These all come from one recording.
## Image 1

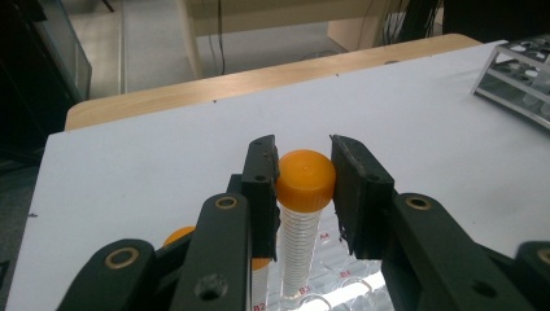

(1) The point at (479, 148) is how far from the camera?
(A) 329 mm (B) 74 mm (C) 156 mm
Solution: (A)
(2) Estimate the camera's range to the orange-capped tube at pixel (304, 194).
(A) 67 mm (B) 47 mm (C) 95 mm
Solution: (C)
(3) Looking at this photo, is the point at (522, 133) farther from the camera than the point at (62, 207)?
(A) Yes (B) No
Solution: (A)
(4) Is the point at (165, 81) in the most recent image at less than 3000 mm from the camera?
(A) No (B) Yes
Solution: (B)
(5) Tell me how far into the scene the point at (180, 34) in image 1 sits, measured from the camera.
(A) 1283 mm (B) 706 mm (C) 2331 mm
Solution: (C)
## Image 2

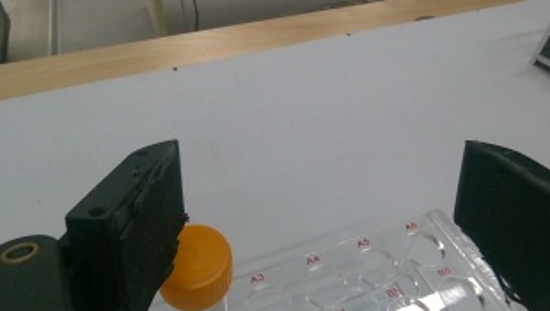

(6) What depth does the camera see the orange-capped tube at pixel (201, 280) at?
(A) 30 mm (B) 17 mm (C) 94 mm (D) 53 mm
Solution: (C)
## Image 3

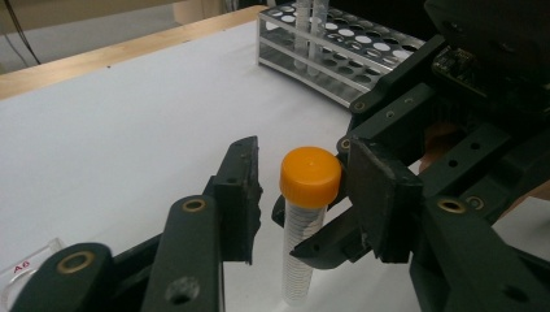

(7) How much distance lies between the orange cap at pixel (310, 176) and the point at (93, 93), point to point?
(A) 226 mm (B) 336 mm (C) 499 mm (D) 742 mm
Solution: (B)
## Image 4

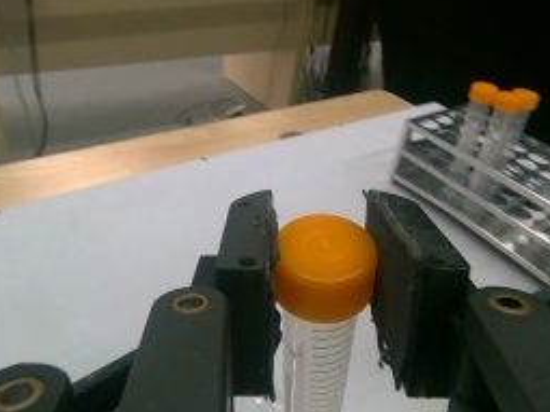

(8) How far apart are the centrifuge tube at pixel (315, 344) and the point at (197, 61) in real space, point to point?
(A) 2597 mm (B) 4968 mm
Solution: (A)
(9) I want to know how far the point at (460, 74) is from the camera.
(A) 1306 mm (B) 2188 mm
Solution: (A)
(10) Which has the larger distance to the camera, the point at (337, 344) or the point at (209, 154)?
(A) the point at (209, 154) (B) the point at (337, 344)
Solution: (A)
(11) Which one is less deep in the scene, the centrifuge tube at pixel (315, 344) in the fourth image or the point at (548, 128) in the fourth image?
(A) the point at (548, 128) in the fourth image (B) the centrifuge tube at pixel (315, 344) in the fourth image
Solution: (B)
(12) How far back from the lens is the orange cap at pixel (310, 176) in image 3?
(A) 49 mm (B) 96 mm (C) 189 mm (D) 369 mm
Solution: (B)
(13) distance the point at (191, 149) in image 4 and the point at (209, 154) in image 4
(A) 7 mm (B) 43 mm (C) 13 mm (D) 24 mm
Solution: (D)
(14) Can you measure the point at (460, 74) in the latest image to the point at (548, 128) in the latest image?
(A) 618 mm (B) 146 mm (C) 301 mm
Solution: (C)
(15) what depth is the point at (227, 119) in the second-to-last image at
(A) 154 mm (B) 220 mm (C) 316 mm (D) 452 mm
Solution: (C)
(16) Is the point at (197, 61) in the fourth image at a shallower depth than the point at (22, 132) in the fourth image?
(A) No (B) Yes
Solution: (A)
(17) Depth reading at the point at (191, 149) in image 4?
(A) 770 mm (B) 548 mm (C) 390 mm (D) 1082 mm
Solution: (B)
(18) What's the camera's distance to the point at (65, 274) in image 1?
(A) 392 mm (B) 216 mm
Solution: (B)
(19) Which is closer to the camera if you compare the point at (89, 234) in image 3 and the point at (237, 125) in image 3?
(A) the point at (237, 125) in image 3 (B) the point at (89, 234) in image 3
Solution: (B)
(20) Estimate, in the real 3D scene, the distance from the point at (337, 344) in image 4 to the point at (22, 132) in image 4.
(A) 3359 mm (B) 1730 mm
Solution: (B)
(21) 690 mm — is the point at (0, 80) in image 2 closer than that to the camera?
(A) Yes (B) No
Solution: (A)
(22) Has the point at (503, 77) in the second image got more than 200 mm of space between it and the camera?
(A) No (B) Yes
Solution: (B)
